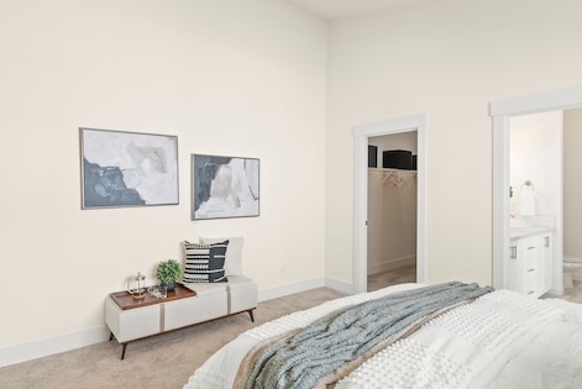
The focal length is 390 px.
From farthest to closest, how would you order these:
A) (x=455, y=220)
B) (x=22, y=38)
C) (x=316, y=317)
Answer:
(x=455, y=220)
(x=22, y=38)
(x=316, y=317)

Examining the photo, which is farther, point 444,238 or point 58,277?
point 444,238

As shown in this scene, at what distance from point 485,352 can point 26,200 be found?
123 inches

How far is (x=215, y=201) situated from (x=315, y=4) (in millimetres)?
2662

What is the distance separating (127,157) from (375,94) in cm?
288

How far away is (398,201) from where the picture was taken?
632 cm

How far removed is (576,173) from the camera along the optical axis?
5512mm

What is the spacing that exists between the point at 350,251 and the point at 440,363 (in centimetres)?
356

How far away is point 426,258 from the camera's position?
166 inches

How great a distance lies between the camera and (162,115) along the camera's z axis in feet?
11.9

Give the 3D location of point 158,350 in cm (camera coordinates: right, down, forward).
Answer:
(-105, 124, 313)

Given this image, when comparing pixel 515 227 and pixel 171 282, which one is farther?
pixel 515 227

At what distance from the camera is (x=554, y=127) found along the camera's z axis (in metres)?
4.70

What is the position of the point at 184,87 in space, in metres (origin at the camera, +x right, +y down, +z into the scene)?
(-1.05, -1.07, 3.78)

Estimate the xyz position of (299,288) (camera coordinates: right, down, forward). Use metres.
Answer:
(0.11, 1.16, 4.88)

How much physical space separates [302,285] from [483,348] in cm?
350

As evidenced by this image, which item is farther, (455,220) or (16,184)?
(455,220)

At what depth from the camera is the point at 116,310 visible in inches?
118

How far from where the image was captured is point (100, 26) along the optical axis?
10.6ft

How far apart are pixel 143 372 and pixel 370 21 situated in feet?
14.3

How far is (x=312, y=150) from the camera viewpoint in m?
5.01

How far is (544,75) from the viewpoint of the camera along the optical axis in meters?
3.47

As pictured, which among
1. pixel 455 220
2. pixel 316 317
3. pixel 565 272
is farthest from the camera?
pixel 565 272
